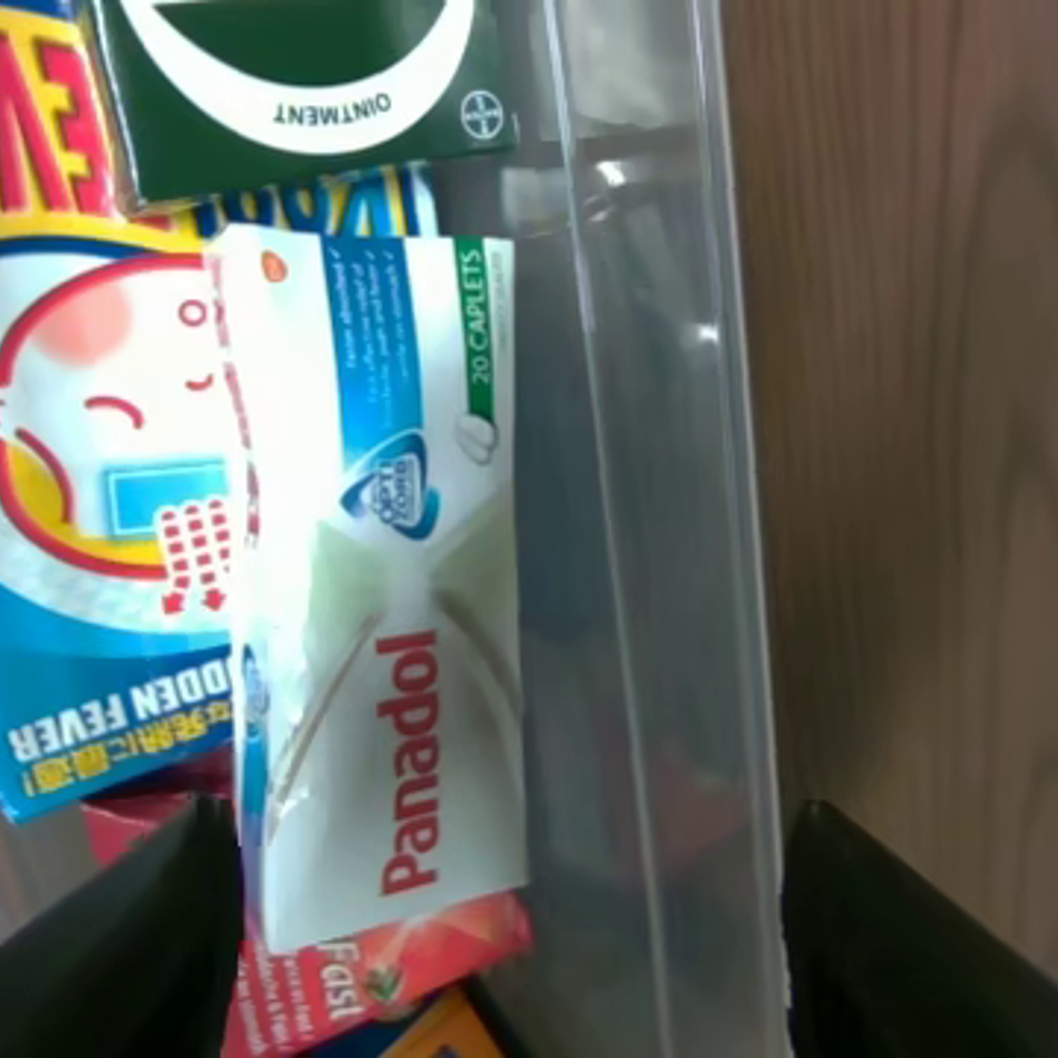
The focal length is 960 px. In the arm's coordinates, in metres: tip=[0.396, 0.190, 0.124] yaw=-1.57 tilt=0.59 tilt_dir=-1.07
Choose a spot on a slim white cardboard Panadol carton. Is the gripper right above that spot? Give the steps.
Slim white cardboard Panadol carton: pixel (377, 592)
Spot straight below the gripper: (290, 675)
Gap right in the image ≈ 0.015 m
Gap up in the image ≈ 0.013 m
Image right, in the arm's axes = (cos(yaw), sin(yaw)) = (cos(-1.57), sin(-1.57)) = (0.001, -1.000)
Image up, in the arm's axes = (-sin(yaw), cos(yaw)) = (1.000, 0.001)
Move = gap right · image right + gap up · image up = 0.015 · (0.001, -1.000) + 0.013 · (1.000, 0.001) = (0.013, -0.015) m
New position = tip + move = (0.396, 0.190) + (0.013, -0.015) = (0.409, 0.175) m
Distance to move = √(0.013² + (-0.015)²) = 0.01985 m
Lined up (within 0.02 m)? 0.01985 < 0.02, so yes
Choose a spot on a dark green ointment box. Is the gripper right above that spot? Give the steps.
Dark green ointment box: pixel (318, 74)
Spot straight below the gripper: (290, 675)
Gap right in the image ≈ 0.007 m
Gap up in the image ≈ 0.094 m
Image right, in the arm's axes = (cos(yaw), sin(yaw)) = (cos(-1.57), sin(-1.57)) = (0.001, -1.000)
Image up, in the arm's axes = (-sin(yaw), cos(yaw)) = (1.000, 0.001)
Move = gap right · image right + gap up · image up = 0.007 · (0.001, -1.000) + 0.094 · (1.000, 0.001) = (0.094, -0.007) m
New position = tip + move = (0.396, 0.190) + (0.094, -0.007) = (0.490, 0.183) m
Distance to move = √(0.094² + (-0.007)²) = 0.094 m
Lined up (within 0.02 m)? 0.094 ≥ 0.02, so no
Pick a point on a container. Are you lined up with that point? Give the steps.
Container: pixel (653, 442)
Spot straight below the gripper: (290, 675)
Gap right in the image ≈ 0.119 m
Gap up in the image ≈ 0.031 m
Image right, in the arm's axes = (cos(yaw), sin(yaw)) = (cos(-1.57), sin(-1.57)) = (0.001, -1.000)
Image up, in the arm's axes = (-sin(yaw), cos(yaw)) = (1.000, 0.001)
Move = gap right · image right + gap up · image up = 0.119 · (0.001, -1.000) + 0.031 · (1.000, 0.001) = (0.031, -0.119) m
New position = tip + move = (0.396, 0.190) + (0.031, -0.119) = (0.427, 0.071) m
Distance to move = √(0.031² + (-0.119)²) = 0.123 m
Lined up (within 0.02 m)? 0.123 ≥ 0.02, so no
